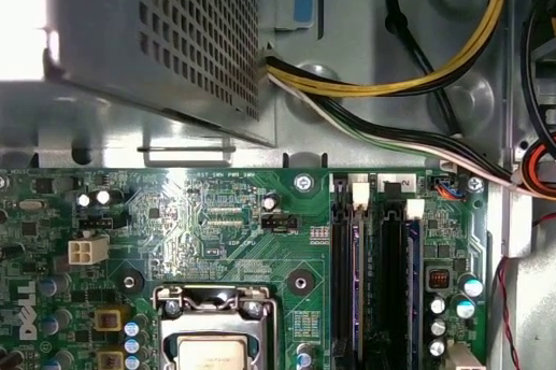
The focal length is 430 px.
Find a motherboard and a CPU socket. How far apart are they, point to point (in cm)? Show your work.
Motherboard: at (155, 293), depth ≈ 18.1 cm
CPU socket: at (217, 329), depth ≈ 18.0 cm
Difference in the image plane ≈ 3.1 cm
Depth difference = 18.1 − 18.0 = 0.1 cm
Total distance = √(difference in the image plane² + depth difference²) = √(3.1² + 0.1²) = 3.1 cm
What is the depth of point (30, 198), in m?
0.184
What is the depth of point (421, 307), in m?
0.155
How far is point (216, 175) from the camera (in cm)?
18.3
